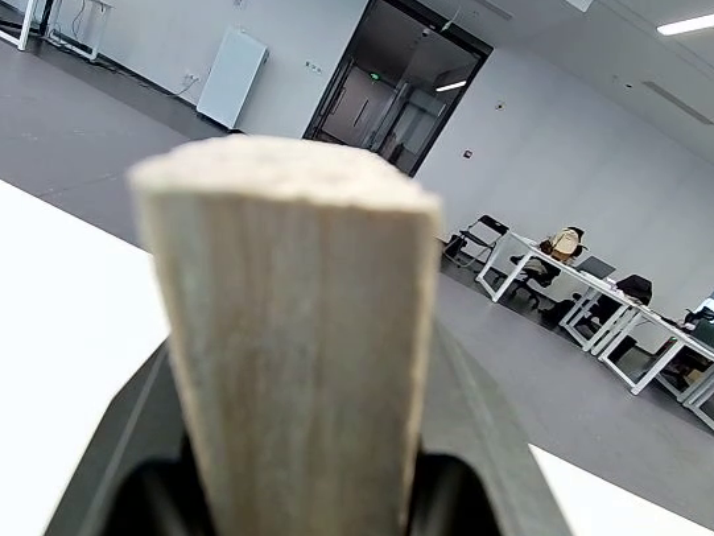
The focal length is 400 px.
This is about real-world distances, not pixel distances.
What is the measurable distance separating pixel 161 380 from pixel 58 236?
419 millimetres

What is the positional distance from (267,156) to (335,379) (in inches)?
1.32

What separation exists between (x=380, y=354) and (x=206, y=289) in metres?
0.023

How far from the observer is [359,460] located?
56 mm

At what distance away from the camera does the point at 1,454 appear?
0.200m

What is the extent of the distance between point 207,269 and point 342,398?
24 mm

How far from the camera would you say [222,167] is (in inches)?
1.99

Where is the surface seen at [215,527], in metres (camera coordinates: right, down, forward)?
(-0.021, 0.039, 0.059)

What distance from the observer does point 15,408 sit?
0.736ft

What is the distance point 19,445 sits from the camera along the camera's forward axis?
209mm

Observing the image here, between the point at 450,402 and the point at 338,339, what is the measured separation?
0.077 ft

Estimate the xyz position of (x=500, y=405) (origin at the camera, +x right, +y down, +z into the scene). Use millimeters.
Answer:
(22, 21, 64)

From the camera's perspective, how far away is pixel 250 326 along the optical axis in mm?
49

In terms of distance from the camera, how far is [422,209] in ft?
0.153

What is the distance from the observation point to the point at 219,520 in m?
0.058

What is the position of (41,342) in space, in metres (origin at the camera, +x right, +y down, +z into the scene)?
(-0.224, 0.053, 0.272)

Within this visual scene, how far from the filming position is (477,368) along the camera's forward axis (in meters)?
0.070

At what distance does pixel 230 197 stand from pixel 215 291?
0.038 ft
